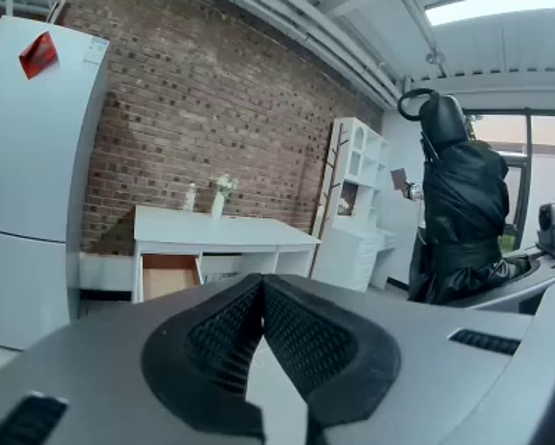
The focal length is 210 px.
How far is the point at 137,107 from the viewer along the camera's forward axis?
3.446ft

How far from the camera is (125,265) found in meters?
1.291

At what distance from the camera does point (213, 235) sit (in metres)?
1.145

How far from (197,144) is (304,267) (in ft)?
3.969

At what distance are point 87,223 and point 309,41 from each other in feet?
7.904

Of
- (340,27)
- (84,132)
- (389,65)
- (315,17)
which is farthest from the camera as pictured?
(389,65)

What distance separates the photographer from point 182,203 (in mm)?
1465

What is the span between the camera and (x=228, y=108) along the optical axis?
4.731 feet

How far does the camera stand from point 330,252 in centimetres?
212.1

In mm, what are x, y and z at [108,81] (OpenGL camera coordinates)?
(-1057, 823, -872)

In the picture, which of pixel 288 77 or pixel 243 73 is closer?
pixel 243 73

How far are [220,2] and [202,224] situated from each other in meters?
1.765

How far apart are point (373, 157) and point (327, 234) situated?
114.3cm

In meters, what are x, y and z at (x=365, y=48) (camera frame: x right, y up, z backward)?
(1.127, 2.007, -1.896)

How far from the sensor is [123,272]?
50.94 inches

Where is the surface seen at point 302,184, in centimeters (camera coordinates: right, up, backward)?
(26.7, 39.6, -217.9)

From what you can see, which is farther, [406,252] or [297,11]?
[406,252]

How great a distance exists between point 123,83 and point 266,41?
1274mm

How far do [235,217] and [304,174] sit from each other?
34.80 inches

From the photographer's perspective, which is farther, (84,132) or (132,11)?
(132,11)

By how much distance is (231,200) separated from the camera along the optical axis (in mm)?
1714

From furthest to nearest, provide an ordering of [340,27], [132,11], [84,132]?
[340,27]
[132,11]
[84,132]

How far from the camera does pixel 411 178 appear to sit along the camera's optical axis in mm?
2695
